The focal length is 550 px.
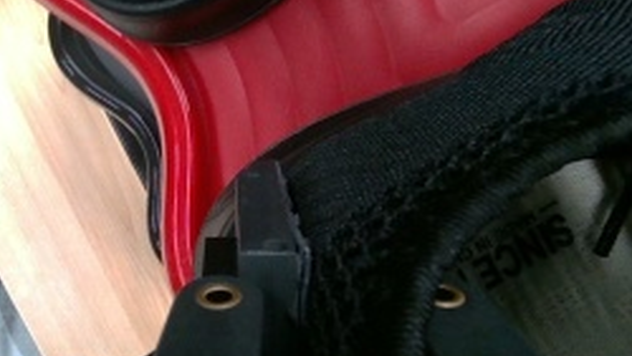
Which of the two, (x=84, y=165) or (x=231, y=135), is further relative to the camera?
(x=84, y=165)

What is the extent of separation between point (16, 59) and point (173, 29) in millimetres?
374

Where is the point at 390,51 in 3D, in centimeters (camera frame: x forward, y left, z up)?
(20.1, -2.6, 4.5)

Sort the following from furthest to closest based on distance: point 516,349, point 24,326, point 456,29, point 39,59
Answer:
point 24,326 → point 39,59 → point 456,29 → point 516,349

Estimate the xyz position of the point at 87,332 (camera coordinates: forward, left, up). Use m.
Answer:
(0.482, 0.208, -0.141)

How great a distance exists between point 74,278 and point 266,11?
0.377 m

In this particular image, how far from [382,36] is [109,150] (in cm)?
36.4

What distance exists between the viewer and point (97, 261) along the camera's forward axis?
1.595ft

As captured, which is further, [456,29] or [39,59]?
[39,59]

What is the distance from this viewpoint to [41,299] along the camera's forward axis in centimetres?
47.0

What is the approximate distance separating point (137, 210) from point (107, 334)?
0.117 m

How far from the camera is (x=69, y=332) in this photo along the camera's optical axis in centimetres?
47.7

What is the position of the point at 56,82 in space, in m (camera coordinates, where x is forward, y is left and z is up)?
(0.479, 0.238, 0.088)

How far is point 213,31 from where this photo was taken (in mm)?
189

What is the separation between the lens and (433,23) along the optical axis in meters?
0.196

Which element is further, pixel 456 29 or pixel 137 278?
pixel 137 278

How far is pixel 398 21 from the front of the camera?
0.198m

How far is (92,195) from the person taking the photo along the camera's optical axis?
48.7cm

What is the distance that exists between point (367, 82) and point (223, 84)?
5.5 cm

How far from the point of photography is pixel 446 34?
0.196 metres

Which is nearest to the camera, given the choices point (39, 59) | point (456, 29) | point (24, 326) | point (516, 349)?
point (516, 349)

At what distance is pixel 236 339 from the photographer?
0.205 feet

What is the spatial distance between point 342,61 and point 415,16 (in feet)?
0.097
